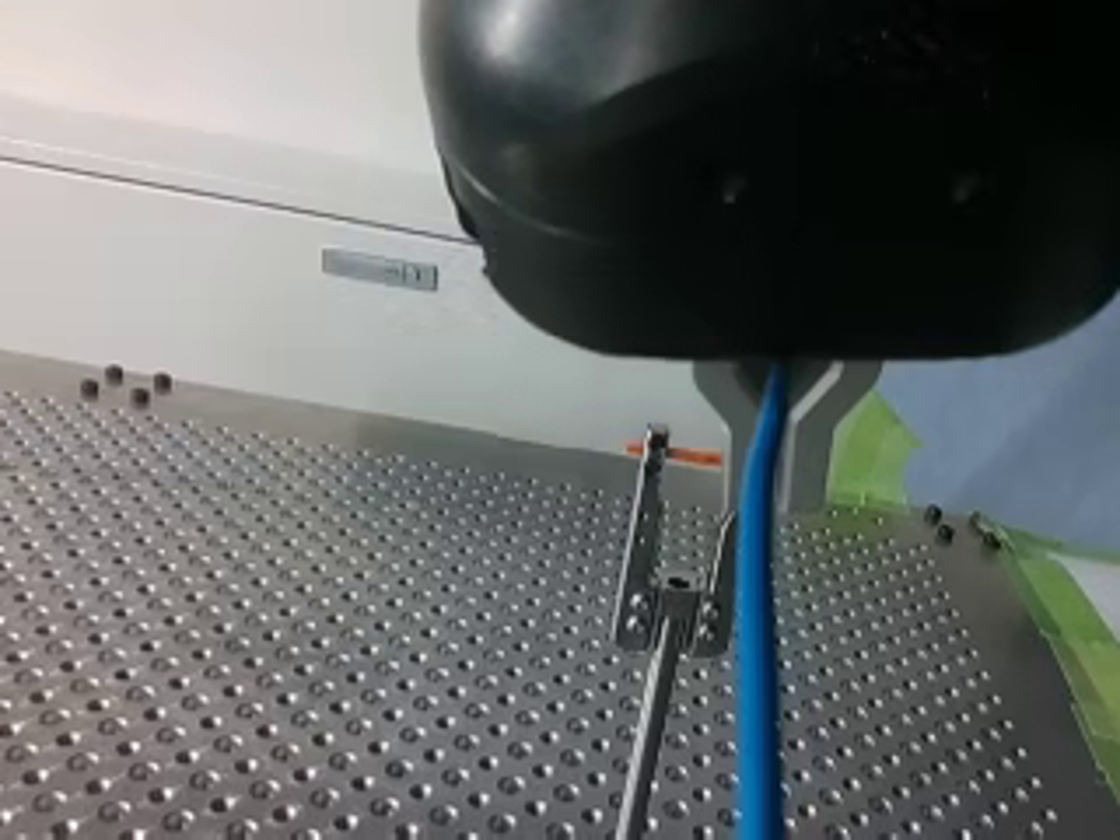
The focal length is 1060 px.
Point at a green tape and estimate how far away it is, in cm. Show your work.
Location: (876, 442)
Edges: (867, 505), (882, 401)
Span in pixels = sqrt((882 - 867)**2 + (505 - 401)**2) = 105 px
Physical span ~ 7.0 cm
Depth = focal length * physical span / span in pixels = 1060 * 7.0 / 105 = 70.7 cm
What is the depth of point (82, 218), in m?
1.075
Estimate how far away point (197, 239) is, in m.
1.084
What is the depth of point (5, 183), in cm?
106.2
